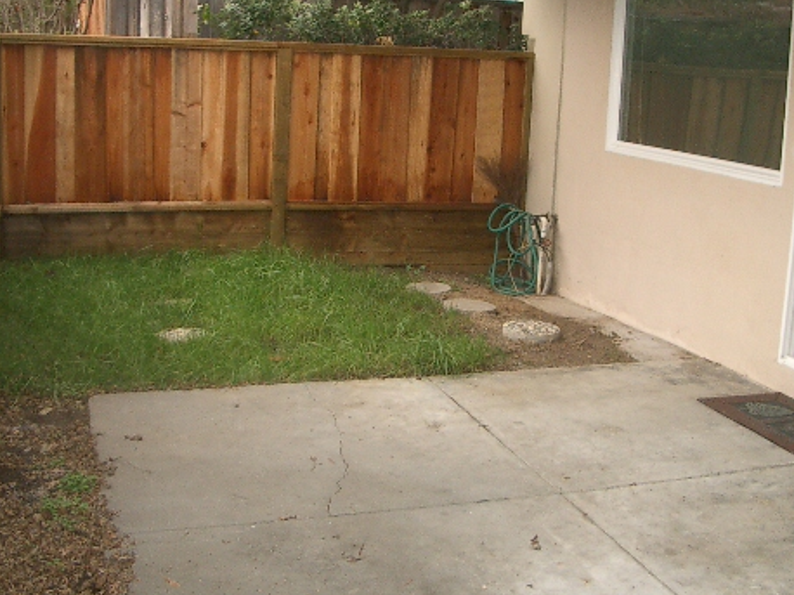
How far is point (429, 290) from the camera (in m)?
7.526
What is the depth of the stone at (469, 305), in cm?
706.7
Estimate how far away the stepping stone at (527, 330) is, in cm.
631.0
